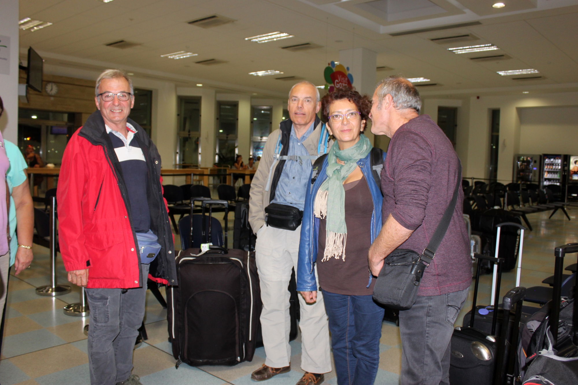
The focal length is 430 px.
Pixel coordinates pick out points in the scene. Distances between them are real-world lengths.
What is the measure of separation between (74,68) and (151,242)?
13.4 metres

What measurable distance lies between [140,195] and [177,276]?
0.57 metres

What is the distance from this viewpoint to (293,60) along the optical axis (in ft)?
38.0

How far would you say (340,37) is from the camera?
906 cm

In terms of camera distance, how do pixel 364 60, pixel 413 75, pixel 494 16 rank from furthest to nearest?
1. pixel 413 75
2. pixel 364 60
3. pixel 494 16

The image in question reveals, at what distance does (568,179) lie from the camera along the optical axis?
16.0 meters

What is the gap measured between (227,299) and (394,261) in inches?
51.9

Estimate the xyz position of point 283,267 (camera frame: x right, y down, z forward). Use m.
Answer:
(-0.03, 0.42, 2.43)

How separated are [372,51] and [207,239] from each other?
8.15 meters

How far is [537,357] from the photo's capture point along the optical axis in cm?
142

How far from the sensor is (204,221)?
3043mm

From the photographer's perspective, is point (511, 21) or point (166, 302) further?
point (511, 21)

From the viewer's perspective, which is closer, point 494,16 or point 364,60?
point 494,16

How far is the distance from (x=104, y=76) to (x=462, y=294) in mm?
1882

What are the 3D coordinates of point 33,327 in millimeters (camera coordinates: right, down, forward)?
(-1865, 989, 3174)

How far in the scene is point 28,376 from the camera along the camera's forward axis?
2455 millimetres

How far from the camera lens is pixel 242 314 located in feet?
8.56

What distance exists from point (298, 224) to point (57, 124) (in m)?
14.2

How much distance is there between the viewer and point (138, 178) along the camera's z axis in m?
2.18

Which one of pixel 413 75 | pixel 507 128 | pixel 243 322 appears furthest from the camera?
pixel 507 128

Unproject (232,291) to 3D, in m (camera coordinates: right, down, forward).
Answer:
(-0.33, 0.58, 2.56)

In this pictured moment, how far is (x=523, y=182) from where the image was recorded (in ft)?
52.5

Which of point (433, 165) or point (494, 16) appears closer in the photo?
point (433, 165)
